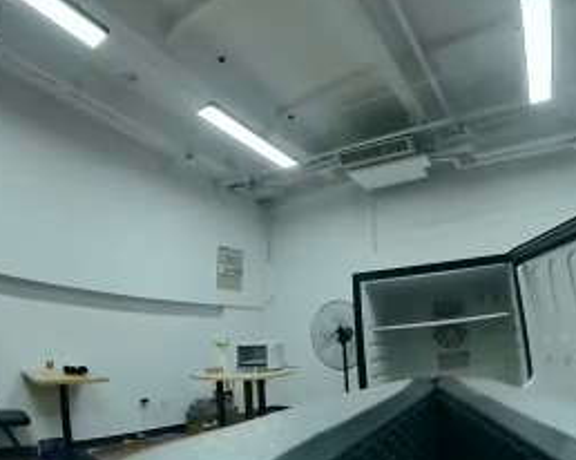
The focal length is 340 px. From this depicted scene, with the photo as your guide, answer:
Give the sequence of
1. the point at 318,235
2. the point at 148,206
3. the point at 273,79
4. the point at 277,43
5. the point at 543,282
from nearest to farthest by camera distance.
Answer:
the point at 543,282 → the point at 277,43 → the point at 273,79 → the point at 148,206 → the point at 318,235

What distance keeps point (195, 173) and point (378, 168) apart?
7.514 ft

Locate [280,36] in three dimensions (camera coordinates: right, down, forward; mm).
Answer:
(-155, -1660, 2790)

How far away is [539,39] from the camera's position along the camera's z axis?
158.2 centimetres

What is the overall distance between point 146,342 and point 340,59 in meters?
3.404

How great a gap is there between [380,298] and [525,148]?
2.990 m

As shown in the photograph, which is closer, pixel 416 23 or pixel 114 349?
pixel 416 23

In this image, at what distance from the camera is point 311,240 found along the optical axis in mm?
4747

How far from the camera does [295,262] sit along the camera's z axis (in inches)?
190.19

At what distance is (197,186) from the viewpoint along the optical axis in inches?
174.03

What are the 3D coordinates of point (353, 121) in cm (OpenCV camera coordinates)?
(72.0, -127.9, 383.2)

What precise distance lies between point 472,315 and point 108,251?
3464 millimetres

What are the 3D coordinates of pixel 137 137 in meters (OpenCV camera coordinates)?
(-1.662, -0.964, 3.739)

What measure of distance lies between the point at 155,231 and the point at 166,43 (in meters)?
1.959

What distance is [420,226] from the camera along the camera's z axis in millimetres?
3806

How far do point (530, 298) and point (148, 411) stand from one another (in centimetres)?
387.8

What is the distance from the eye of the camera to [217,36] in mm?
2824

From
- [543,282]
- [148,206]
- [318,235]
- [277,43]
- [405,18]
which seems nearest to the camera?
[543,282]

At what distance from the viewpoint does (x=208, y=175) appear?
4572 mm

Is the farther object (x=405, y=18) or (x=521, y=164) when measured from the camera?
(x=521, y=164)

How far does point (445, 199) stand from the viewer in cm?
367.2

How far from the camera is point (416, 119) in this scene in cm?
339.5

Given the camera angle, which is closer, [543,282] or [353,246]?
[543,282]
